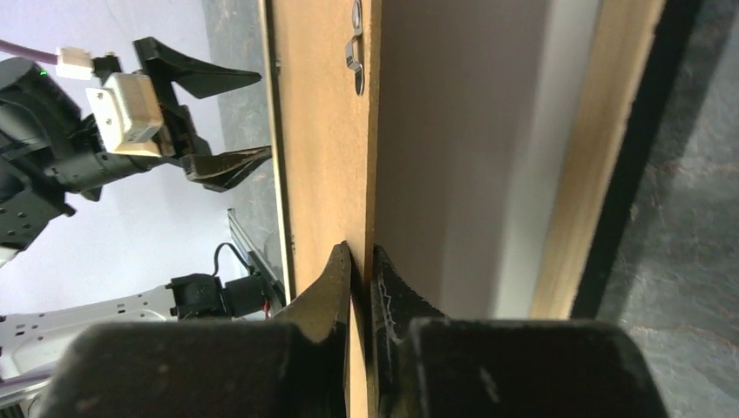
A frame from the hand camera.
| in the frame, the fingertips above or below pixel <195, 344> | Above. |
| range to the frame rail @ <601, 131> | 12.7cm. |
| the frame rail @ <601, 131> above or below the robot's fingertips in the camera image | Above. |
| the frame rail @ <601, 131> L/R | Right. |
